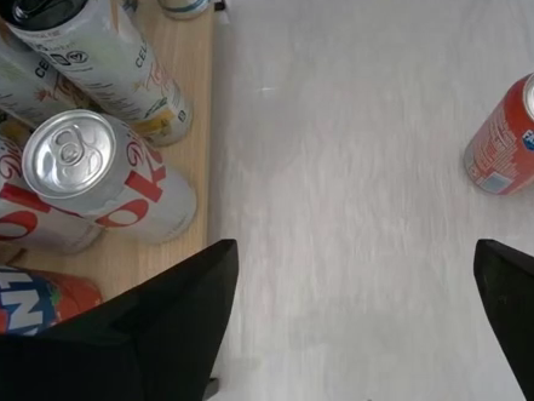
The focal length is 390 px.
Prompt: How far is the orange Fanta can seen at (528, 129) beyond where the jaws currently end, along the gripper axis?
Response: 16.8 cm

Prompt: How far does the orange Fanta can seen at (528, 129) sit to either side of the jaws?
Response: right 13.3 cm

